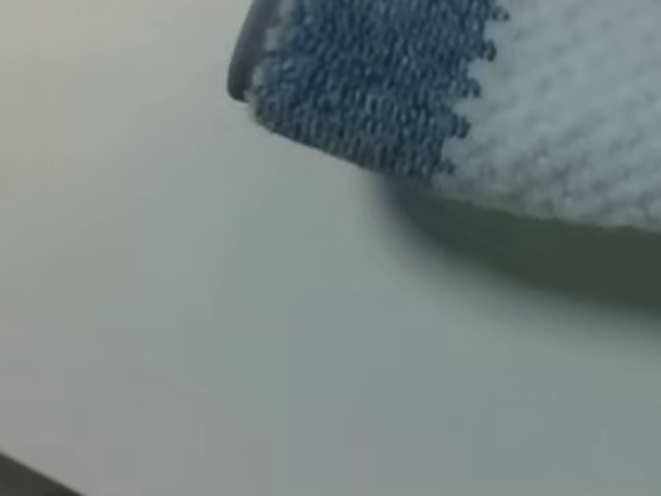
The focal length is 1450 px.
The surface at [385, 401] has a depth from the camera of 39.6cm.
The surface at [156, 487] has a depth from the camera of 40.9cm.
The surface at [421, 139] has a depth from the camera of 32.1cm.
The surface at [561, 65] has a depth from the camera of 31.8cm.
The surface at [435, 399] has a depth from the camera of 39.2cm.
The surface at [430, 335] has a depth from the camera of 39.3cm.
